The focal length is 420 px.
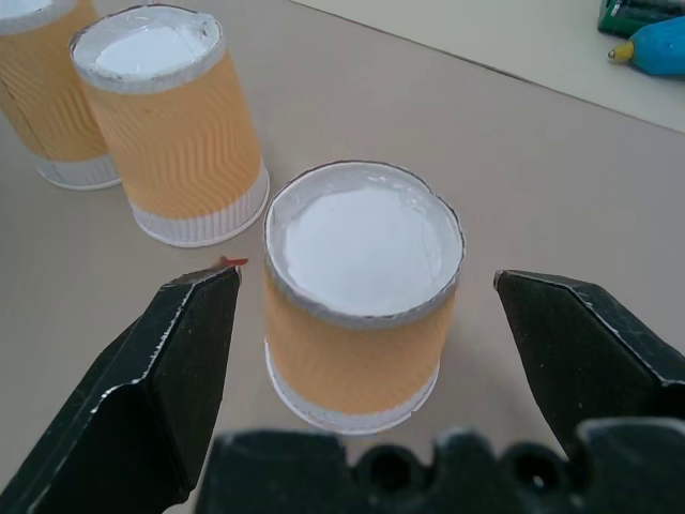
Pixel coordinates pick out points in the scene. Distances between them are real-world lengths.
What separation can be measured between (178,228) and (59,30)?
97 millimetres

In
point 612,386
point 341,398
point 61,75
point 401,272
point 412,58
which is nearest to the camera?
point 612,386

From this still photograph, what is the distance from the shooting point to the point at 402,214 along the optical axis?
0.411ft

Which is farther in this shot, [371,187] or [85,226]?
[85,226]

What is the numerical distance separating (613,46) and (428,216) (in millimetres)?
309

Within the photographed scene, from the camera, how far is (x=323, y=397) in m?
0.147

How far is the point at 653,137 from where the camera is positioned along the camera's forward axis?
26.8 centimetres

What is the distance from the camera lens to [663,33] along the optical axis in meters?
0.283

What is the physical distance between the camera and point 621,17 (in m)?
0.313

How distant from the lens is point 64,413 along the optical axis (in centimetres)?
5.5

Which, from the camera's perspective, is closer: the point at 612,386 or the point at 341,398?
the point at 612,386

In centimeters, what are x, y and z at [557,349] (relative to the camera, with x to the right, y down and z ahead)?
(4.1, 1.8, 7.9)

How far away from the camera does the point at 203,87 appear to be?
16.5 centimetres

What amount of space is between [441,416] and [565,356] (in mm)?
95

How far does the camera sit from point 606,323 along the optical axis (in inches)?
2.65

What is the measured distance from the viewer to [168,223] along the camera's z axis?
0.670 ft

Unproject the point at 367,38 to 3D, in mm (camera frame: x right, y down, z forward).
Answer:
(23, -166, 325)

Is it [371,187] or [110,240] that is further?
[110,240]

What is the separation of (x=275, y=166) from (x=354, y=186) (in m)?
0.123

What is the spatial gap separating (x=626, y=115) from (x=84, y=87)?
0.314 metres

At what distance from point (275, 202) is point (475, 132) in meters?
0.187

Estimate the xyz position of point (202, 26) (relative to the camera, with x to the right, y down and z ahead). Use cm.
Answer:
(-5.4, -9.2, 16.9)

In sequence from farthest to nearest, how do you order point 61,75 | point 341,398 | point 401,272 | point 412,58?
1. point 412,58
2. point 61,75
3. point 341,398
4. point 401,272
